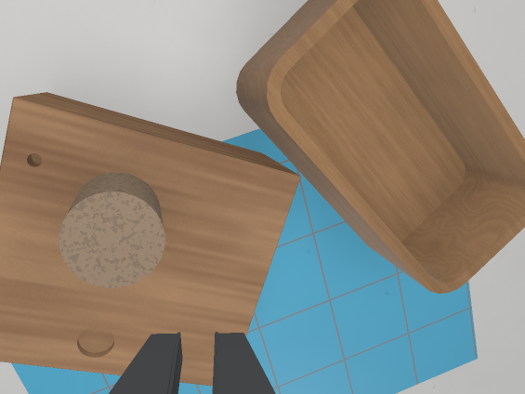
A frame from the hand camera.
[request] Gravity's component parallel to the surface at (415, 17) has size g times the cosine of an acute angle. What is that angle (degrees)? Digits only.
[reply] 0
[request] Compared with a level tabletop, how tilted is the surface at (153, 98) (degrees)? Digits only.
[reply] 0
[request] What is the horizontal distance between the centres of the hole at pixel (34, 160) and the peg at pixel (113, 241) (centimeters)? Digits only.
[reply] 3.5
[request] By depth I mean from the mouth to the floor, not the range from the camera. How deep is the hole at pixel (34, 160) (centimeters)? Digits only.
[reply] 0.7
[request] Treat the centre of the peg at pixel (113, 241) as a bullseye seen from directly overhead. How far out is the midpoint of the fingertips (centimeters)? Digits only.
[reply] 3.1
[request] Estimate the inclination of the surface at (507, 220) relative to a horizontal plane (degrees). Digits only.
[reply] 90
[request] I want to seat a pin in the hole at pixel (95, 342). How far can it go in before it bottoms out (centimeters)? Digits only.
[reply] 0.3
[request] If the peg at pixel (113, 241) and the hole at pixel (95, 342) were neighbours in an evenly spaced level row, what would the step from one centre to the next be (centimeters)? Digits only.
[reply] 5.6
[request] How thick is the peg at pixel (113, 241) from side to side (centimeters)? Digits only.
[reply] 3.3
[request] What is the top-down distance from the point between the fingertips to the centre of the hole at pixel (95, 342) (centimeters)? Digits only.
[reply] 4.9
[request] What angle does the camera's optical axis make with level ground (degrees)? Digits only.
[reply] 67
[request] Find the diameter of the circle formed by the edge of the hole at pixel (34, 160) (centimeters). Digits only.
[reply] 0.5
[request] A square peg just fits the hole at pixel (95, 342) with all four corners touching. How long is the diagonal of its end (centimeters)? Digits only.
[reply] 1.5
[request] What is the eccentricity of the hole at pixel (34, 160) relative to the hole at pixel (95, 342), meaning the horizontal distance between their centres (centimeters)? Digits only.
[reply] 7.8
